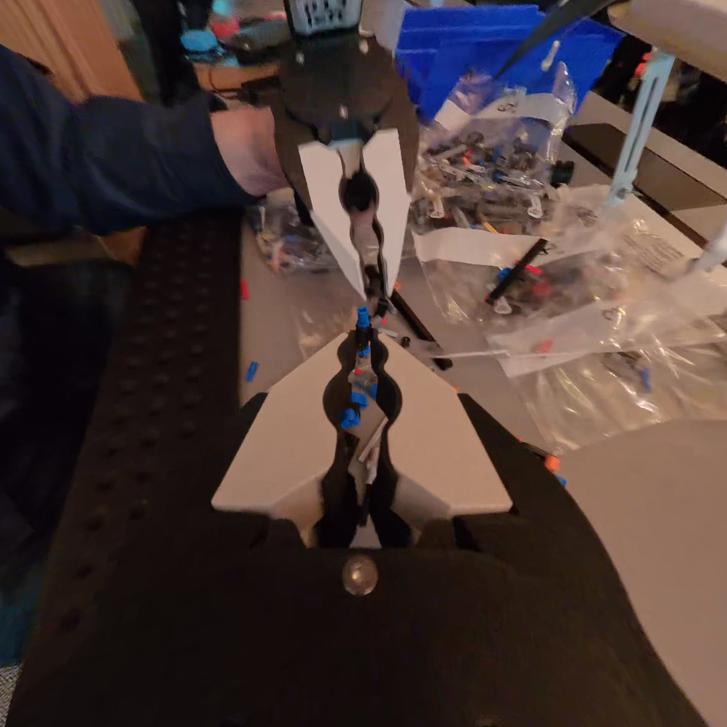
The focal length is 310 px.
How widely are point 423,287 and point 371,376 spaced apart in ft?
0.380

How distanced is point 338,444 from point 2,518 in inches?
14.70

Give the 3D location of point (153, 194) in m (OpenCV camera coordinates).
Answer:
(-0.206, -0.166, 0.300)

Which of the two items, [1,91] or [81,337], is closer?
[1,91]

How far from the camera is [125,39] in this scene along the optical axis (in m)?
3.339

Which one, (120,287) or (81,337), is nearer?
(81,337)

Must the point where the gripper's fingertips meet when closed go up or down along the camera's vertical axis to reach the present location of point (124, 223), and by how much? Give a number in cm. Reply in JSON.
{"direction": "up", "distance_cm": 13.3}

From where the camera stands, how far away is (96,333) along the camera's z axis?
0.388 m

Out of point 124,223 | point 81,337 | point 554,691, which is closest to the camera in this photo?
point 554,691

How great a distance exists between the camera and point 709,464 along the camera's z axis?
21.1 cm

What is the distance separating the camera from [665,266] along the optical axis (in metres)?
0.286

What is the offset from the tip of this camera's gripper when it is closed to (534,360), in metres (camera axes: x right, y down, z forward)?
(0.143, 0.012, 0.103)

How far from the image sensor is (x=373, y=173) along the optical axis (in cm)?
19.5

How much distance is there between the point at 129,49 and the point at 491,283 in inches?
196.42

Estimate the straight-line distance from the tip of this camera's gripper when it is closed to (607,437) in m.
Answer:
0.201

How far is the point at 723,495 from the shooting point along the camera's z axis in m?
0.200

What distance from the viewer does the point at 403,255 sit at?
0.322 meters

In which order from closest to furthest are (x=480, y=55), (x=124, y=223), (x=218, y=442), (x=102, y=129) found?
(x=218, y=442) < (x=102, y=129) < (x=124, y=223) < (x=480, y=55)

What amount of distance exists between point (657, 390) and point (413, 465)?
276mm

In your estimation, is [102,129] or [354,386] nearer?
[354,386]

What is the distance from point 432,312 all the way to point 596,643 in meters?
0.261

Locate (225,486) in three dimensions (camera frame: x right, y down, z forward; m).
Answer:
(-0.030, 0.027, 0.067)

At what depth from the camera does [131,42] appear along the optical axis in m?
3.263

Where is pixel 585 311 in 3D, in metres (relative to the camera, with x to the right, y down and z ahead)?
(0.193, -0.045, 0.265)

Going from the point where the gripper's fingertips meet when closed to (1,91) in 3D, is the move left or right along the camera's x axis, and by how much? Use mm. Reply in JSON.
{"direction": "left", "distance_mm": 280}

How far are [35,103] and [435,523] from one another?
0.422m

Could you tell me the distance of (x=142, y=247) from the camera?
11.81 inches
